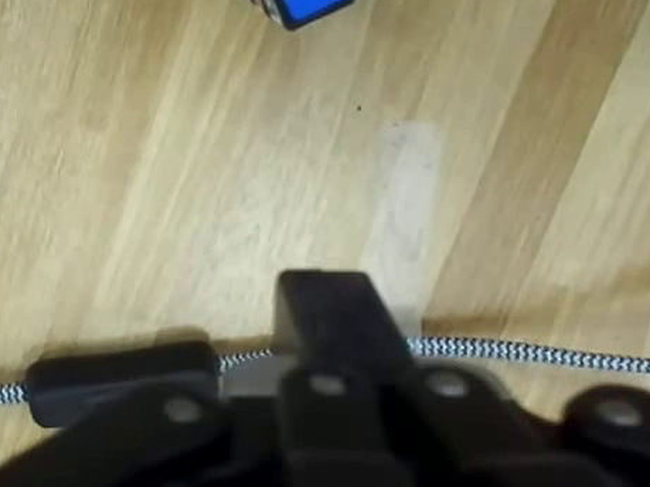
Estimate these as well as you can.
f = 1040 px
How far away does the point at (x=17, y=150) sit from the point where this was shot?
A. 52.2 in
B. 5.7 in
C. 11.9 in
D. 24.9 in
C.

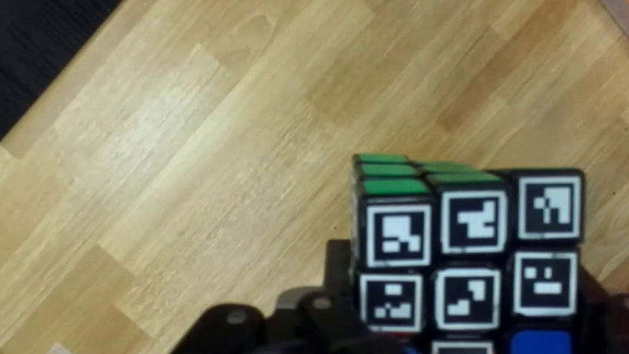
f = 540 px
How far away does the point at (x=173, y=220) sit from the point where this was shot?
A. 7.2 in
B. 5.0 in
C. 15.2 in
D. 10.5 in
D.

